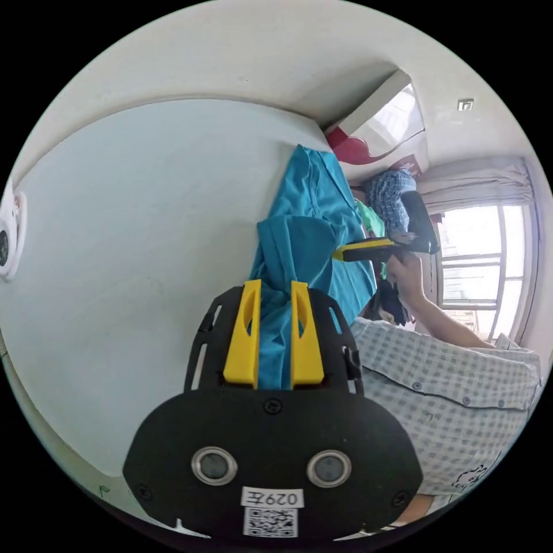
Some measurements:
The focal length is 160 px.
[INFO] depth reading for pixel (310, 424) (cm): 4.0
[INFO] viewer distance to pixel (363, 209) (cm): 64.4
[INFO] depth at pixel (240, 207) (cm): 22.3
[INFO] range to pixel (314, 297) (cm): 10.4
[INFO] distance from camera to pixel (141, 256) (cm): 14.7
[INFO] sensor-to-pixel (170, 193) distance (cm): 16.4
